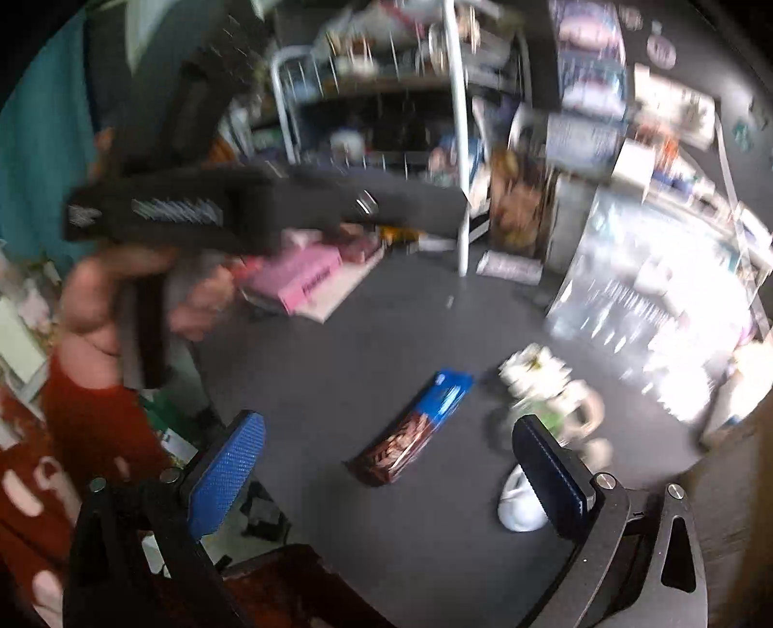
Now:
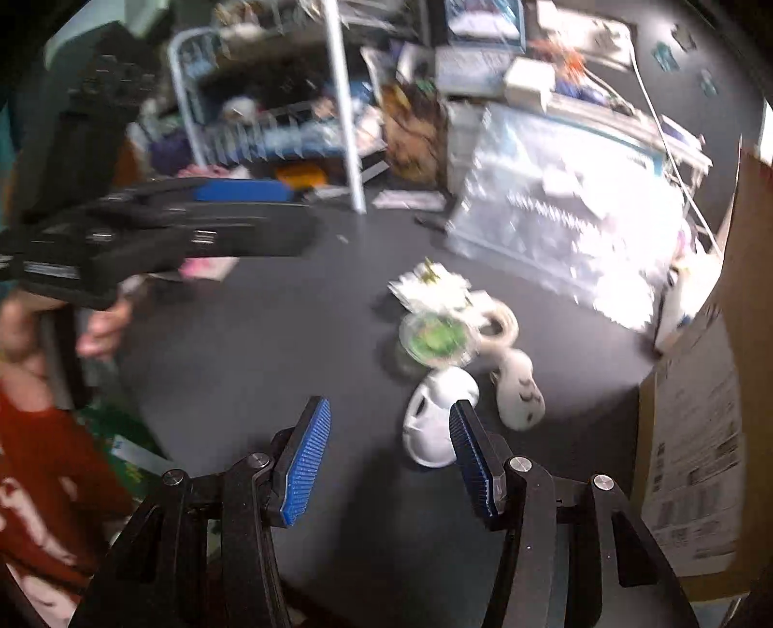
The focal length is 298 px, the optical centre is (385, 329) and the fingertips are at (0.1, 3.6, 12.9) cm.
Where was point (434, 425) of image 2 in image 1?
[528, 497]
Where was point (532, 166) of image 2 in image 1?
[628, 256]
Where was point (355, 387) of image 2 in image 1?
[460, 453]
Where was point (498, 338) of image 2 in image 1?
[587, 425]
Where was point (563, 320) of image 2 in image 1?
[633, 409]
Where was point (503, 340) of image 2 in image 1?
[590, 427]
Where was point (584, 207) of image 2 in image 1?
[667, 303]
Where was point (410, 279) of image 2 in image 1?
[519, 364]
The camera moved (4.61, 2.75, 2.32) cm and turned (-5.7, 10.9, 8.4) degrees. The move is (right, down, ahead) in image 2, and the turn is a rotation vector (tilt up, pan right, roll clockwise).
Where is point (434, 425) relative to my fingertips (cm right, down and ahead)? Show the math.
In image 1: (528, 497)
Lens distortion: too large to triangulate
Depth by eye ≈ 15.0 cm
Right of the camera ≈ 2.5 cm
Down from the camera ≈ 5.0 cm
Offset = (right, down, depth) - fingertips = (2.5, 5.0, 15.0) - (0.1, 3.6, 12.9) = (2.4, 1.4, 2.1) cm
Between the fingers? no
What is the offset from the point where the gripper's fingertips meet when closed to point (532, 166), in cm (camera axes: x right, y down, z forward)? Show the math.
In image 1: (628, 256)
Lens distortion: too large to triangulate
Depth by eye ≈ 22.9 cm
Right of the camera ≈ 14.1 cm
Down from the camera ≈ -15.6 cm
Offset = (right, down, depth) - fingertips = (14.1, -15.6, 22.9) - (0.1, 3.6, 12.9) = (14.0, -19.2, 10.0) cm
Between the fingers? no
